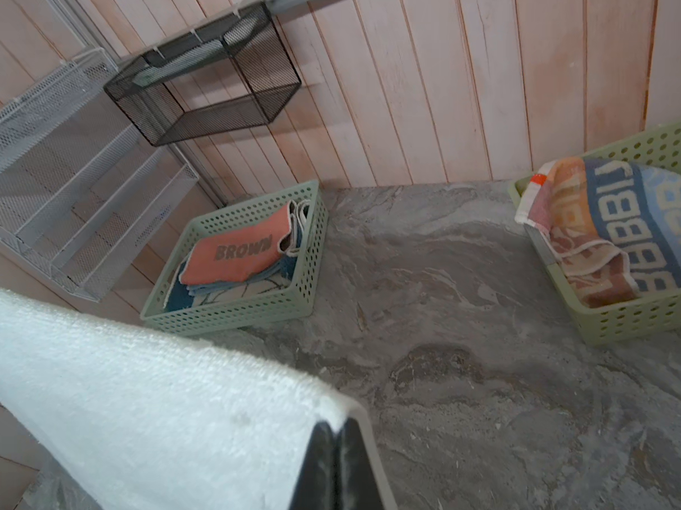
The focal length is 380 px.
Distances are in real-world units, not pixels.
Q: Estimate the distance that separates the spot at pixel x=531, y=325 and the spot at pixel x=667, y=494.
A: 17.8 cm
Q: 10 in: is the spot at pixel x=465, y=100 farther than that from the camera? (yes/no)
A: yes
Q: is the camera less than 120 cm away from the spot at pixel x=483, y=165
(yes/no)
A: yes
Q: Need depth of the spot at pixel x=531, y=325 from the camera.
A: 47.4 cm
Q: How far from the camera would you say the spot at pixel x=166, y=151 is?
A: 77.9 cm
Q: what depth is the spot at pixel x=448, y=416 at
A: 45.2 cm
